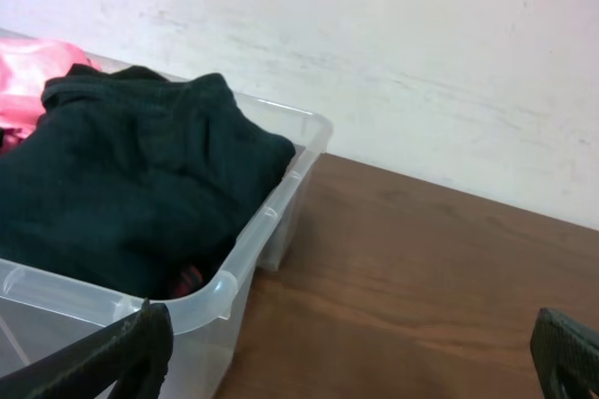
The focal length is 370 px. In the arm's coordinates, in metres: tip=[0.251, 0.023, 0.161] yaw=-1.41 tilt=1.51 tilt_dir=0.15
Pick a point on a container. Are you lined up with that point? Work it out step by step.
Container: pixel (51, 309)
Spot straight below the gripper: below the picture
Error right in the picture ≈ -0.110 m
Error up in the picture ≈ 0.038 m
Picture right, in the arm's axes = (cos(yaw), sin(yaw)) = (cos(-1.41), sin(-1.41)) = (0.160, -0.987)
Picture up, in the arm's axes = (-sin(yaw), cos(yaw)) = (0.987, 0.160)
Move = error right × picture right + error up × picture up = -0.110 × (0.160, -0.987) + 0.038 × (0.987, 0.160) = (0.020, 0.115) m
New position = tip + move = (0.251, 0.023) + (0.020, 0.115) = (0.271, 0.138) m
Distance to move = √(0.020² + 0.115²) = 0.117 m
Lined up (within 0.02 m)? 0.117 ≥ 0.02, so no
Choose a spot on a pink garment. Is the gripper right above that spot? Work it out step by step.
Pink garment: pixel (31, 61)
Spot straight below the gripper: below the picture
Error right in the picture ≈ -0.276 m
Error up in the picture ≈ 0.262 m
Picture right, in the arm's axes = (cos(yaw), sin(yaw)) = (cos(-1.41), sin(-1.41)) = (0.160, -0.987)
Picture up, in the arm's axes = (-sin(yaw), cos(yaw)) = (0.987, 0.160)
Move = error right × picture right + error up × picture up = -0.276 × (0.160, -0.987) + 0.262 × (0.987, 0.160) = (0.214, 0.314) m
New position = tip + move = (0.251, 0.023) + (0.214, 0.314) = (0.465, 0.337) m
Distance to move = √(0.214² + 0.314²) = 0.380 m
Lined up (within 0.02 m)? 0.380 ≥ 0.02, so no
